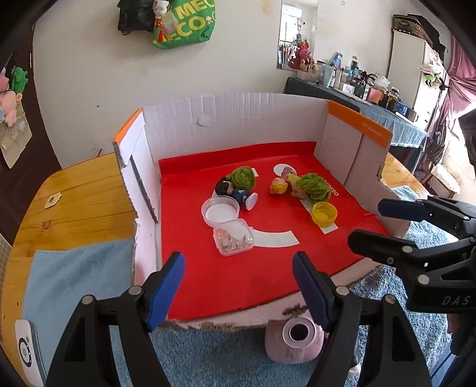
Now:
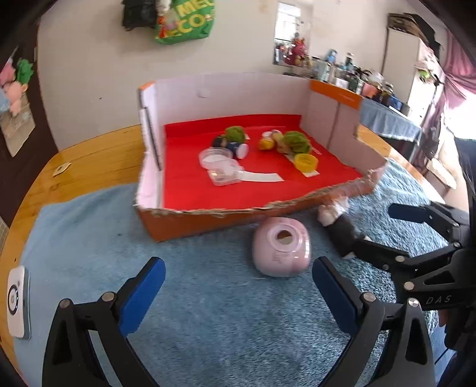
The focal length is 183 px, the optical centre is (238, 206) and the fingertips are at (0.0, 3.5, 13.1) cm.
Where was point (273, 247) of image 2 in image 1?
[286, 344]
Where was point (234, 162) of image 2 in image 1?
[243, 221]
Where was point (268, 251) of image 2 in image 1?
[281, 347]
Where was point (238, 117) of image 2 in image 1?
[245, 148]
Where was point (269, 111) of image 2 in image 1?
[281, 139]
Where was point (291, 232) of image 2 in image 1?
[306, 325]
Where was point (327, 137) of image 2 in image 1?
[345, 173]
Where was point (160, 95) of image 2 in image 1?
[151, 126]
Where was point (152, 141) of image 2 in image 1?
[144, 195]
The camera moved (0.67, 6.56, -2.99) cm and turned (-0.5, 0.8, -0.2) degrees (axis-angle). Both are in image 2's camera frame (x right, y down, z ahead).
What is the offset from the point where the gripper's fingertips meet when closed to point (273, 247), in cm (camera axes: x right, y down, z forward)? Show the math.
Match in image 1: (286, 344)
Lens distortion: too large to triangulate
Estimated depth ≈ 12.9 cm
Right of the camera = (x − centre x) × depth / focal length = (273 − 238) × 12.9 / 183 = 2.5 cm
Down from the camera = (y − centre y) × depth / focal length = (247 − 206) × 12.9 / 183 = 2.9 cm
From the fingertips = (right, down, depth) − fingertips = (2.5, 2.9, 12.9) − (0.0, 3.5, 13.1) = (2.5, -0.6, -0.2) cm
Between the fingers? maybe
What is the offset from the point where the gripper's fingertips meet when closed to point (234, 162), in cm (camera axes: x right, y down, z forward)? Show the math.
Match in image 1: (243, 221)
Lens distortion: small
Without the rotation = (243, 221) rotated by (0.5, -0.8, 0.2) degrees = (240, 219)
Shift in y = 219 − 162 = 57 px
Pixels from centre = 219 − 206 = 13 px
Depth = (focal length × move down − pixels from centre × move ahead) / shift = (183 × 6.56 − 13 × (-2.99)) / 57 = (1200.48 − (-38.87)) / 57 = 1239.35 / 57 = 21.7 cm
Right of the camera ≈ -0.5 cm
Down from the camera ≈ -5.4 cm
From the fingertips = (right, down, depth) − fingertips = (-0.5, -5.4, 21.7) − (0.0, 3.5, 13.1) = (-0.5, -8.9, 8.6) cm
Between the fingers? no
